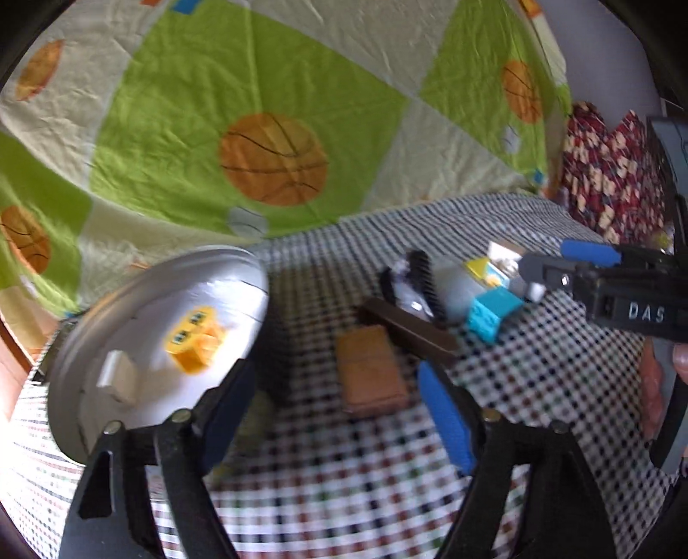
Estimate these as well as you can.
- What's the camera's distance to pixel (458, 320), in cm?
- Its depth is about 22.2cm.
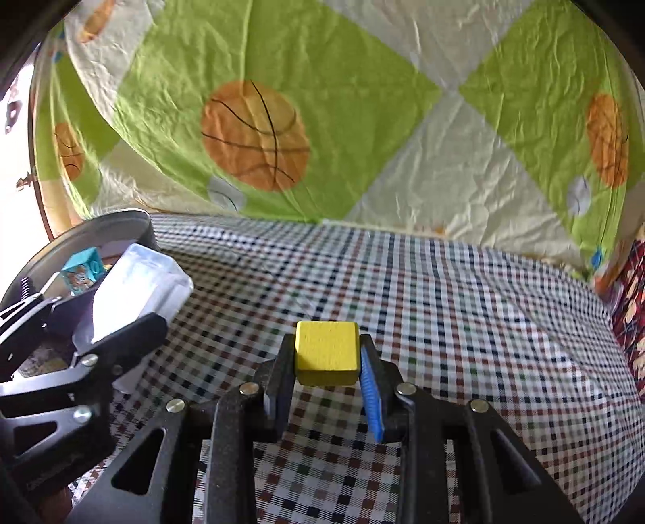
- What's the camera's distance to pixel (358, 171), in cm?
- Its depth is about 29.1cm.
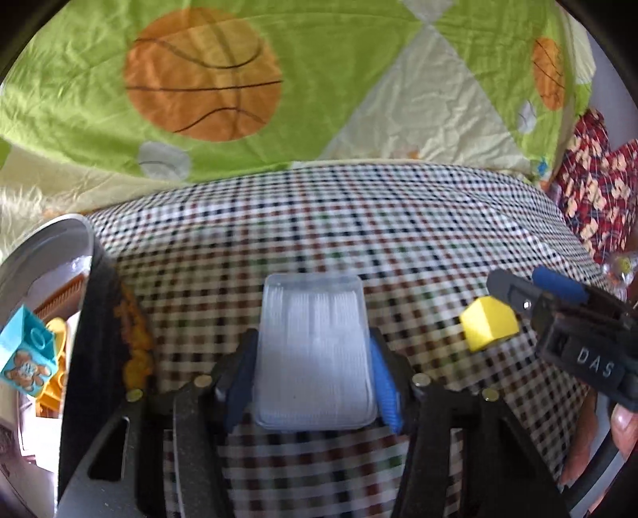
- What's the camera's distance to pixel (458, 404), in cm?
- Its depth is about 6.2cm.
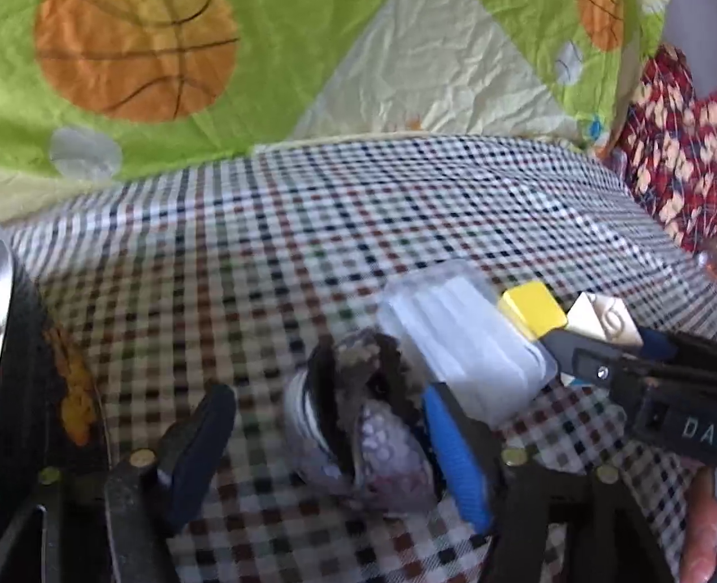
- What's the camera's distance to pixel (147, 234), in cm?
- Its depth is about 20.1cm.
